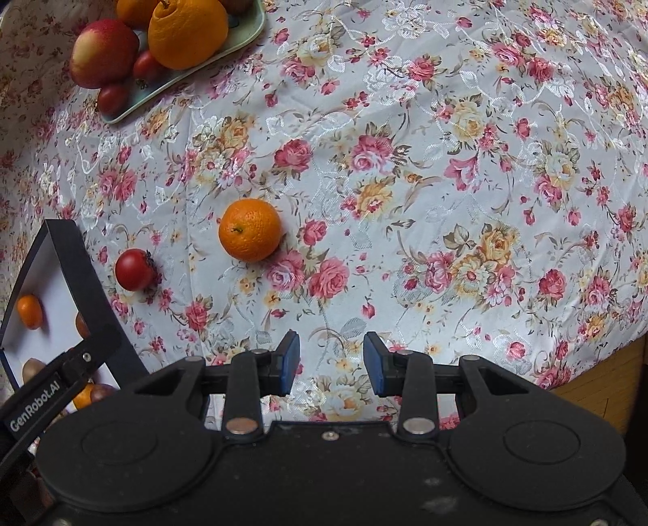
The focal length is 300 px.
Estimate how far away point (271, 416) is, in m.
0.198
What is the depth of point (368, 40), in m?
0.181
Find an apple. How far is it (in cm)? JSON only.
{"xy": [113, 62], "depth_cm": 16.8}
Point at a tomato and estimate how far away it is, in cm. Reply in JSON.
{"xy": [136, 272], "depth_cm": 19.2}
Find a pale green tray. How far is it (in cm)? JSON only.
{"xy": [250, 24], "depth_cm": 18.9}
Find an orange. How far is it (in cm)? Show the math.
Position in the image: (250, 223)
Opposite edges: (250, 198), (250, 262)
Apparent span = 262 − 198 = 64 px
Physical span ≈ 3.9 cm
Distance = focal length × physical span / apparent span = 300 × 3.9 / 64 = 18.3 cm
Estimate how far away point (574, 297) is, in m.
0.175
